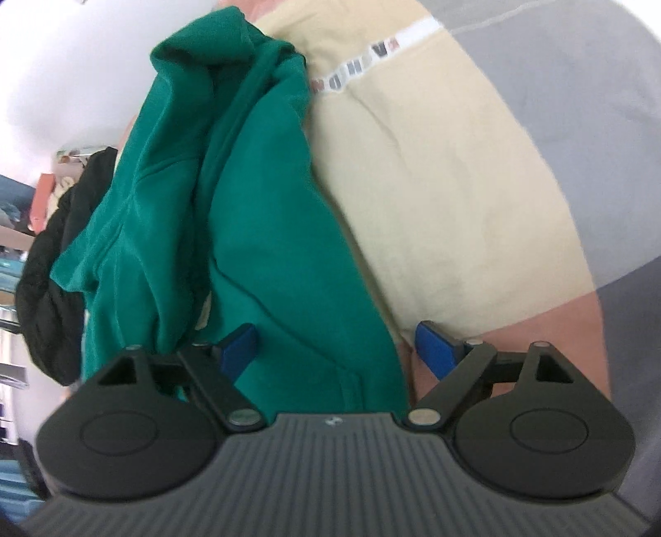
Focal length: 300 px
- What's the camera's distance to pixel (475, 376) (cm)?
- Approximately 7.0 centimetres.
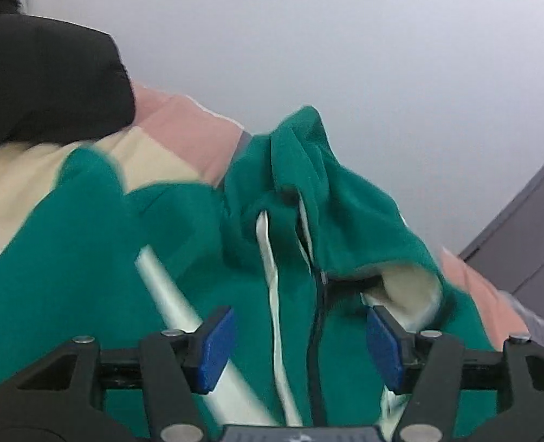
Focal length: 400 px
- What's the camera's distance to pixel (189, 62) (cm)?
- Approximately 133.1 centimetres.
